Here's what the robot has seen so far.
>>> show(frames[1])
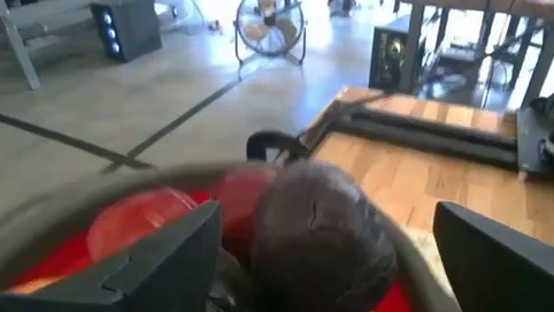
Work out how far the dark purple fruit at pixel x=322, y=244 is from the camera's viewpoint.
about 0.13 m
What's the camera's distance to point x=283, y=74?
about 2.78 m
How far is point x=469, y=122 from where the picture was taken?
about 0.62 m
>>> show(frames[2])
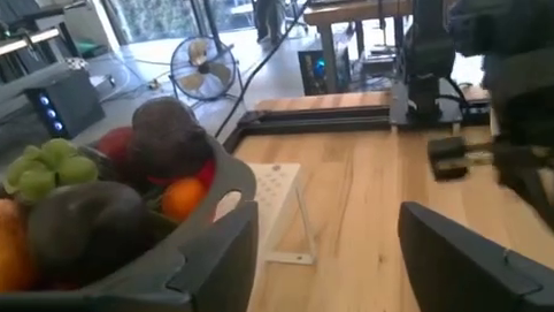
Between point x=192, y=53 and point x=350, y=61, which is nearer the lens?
point x=350, y=61
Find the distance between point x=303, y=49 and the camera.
about 2.56 m
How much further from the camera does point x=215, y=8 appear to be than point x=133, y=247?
about 4.06 m
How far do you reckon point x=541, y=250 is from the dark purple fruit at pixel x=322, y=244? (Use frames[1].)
about 0.07 m
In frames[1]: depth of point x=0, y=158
about 2.01 m
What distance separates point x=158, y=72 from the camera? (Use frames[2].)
about 3.98 m
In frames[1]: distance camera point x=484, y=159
about 0.55 m
